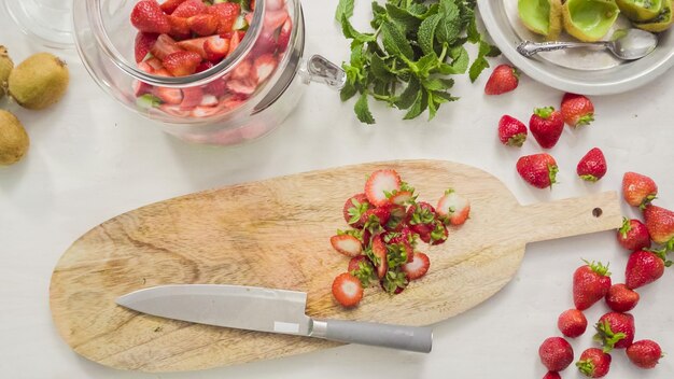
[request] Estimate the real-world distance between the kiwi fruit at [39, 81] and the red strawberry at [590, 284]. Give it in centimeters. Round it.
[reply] 58cm.
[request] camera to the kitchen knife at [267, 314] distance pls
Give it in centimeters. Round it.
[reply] 112cm.
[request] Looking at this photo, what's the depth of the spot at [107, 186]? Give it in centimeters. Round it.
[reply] 118cm.
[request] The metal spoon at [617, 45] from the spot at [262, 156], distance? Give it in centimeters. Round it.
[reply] 37cm.
